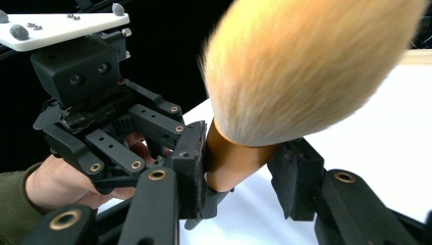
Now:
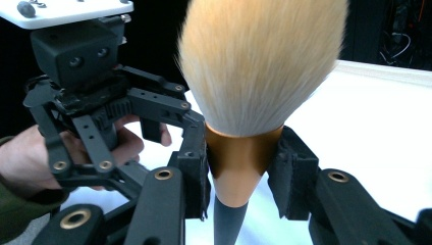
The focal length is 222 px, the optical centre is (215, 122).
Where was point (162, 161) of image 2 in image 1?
hidden
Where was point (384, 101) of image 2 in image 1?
[412, 88]
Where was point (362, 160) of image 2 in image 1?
[391, 153]
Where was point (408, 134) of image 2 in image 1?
out of view
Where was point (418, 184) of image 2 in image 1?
out of view
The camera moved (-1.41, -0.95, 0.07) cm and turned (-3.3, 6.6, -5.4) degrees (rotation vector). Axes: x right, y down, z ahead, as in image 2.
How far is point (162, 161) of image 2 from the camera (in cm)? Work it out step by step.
Same point in image 1: hidden, so can't triangulate
Estimated depth ≈ 33.3 cm
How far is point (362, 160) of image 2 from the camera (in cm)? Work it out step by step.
Same point in image 1: (391, 153)
Lens distortion: small
Without the rotation = (391, 153) rotated by (3.3, -6.6, 5.4) degrees = (349, 152)
Disparity in x = 349 - 362 = -13 px
Pixels from centre = 349 - 215 = 134 px
Depth = (focal length × move right - pixels from centre × move ahead) / disparity = (222 × (-1.41) - 134 × 0.07) / (-13) = (-313.02 - 9.38) / (-13) = -322.4 / (-13) = 24.8 cm
